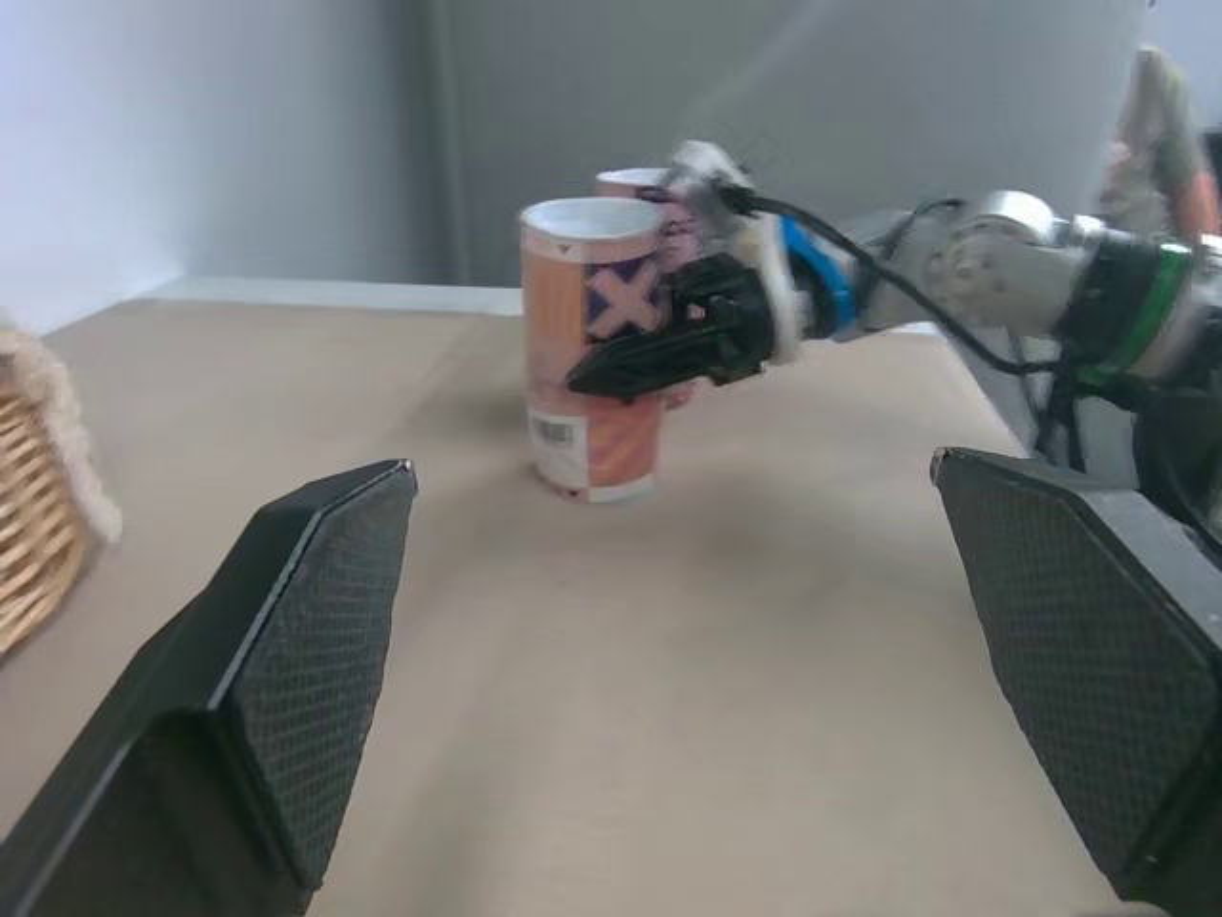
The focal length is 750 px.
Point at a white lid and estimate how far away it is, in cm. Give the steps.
Position in the image: (575, 218)
Endpoints: (520, 218), (663, 218)
Apparent span = 663 − 520 = 143 px
True span ≈ 6.8 cm
Depth = focal length × true span ÷ apparent span = 750 × 6.8 ÷ 143 = 35.7 cm
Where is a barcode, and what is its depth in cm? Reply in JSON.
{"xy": [558, 434], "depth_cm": 38.1}
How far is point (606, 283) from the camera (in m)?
0.343
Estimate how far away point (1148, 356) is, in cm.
33.6
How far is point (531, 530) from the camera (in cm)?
38.2
